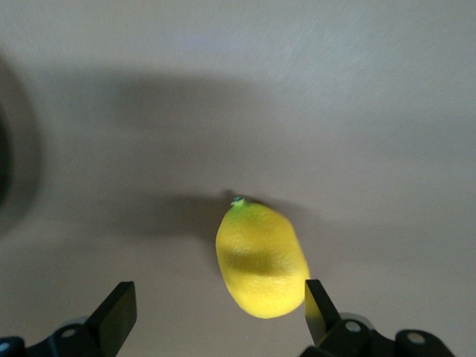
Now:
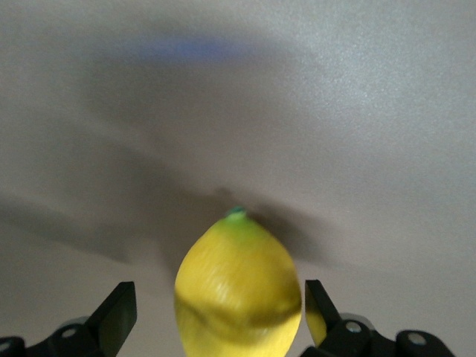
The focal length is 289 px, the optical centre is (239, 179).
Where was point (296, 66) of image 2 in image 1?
[275, 95]
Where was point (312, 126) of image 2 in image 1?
[297, 130]
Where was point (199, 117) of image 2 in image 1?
[219, 146]
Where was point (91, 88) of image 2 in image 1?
[142, 146]
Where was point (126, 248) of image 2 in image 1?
[188, 253]
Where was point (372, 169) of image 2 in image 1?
[348, 149]
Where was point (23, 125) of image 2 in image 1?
[100, 183]
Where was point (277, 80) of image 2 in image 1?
[264, 107]
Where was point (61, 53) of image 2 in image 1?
[118, 128]
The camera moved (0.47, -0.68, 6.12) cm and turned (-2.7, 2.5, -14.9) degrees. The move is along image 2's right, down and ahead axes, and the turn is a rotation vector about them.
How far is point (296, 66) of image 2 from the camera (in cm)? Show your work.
In image 1: (275, 95)
Lens distortion: small
Without the rotation = (275, 95) rotated by (2.7, -2.5, 14.9) degrees = (285, 91)
Shift in y = 91 − 66 = 25 px
Pixels from centre = 91 − 179 = -88 px
Depth = (focal length × move down − pixels from centre × move ahead) ÷ shift = (289 × (-0.68) − (-88) × 6.12) ÷ 25 = (-196.52 − (-538.56)) ÷ 25 = 342.04 ÷ 25 = 13.7 cm
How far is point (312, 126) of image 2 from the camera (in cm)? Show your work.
In image 1: (297, 130)
Lens distortion: small
Without the rotation = (297, 130) rotated by (2.7, -2.5, 14.9) degrees = (297, 132)
Shift in x = 297 − 312 = -15 px
Pixels from centre = 297 − 239 = 58 px
Depth = (focal length × move right − pixels from centre × move ahead) ÷ shift = (289 × 0.47 − 58 × 6.12) ÷ (-15) = (135.83 − 354.96) ÷ (-15) = -219.13 ÷ (-15) = 14.6 cm
